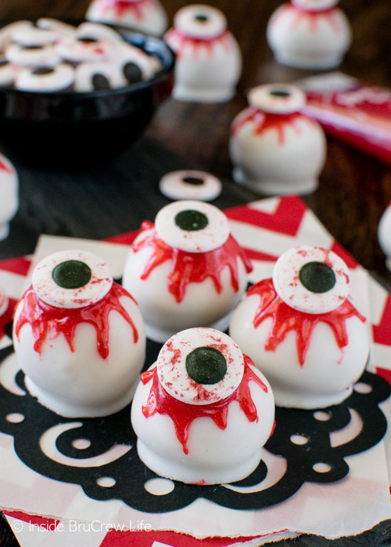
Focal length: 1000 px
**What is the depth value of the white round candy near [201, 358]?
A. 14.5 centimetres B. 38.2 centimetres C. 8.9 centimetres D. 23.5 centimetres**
D

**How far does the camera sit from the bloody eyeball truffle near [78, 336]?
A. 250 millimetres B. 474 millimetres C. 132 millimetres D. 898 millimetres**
A

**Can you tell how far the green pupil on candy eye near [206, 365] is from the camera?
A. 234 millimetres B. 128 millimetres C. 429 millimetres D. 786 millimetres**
A

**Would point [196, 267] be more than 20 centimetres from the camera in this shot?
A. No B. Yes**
B

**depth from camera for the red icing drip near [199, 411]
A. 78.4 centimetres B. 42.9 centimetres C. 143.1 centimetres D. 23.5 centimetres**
D

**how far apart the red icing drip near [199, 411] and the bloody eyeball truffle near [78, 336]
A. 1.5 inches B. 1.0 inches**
A

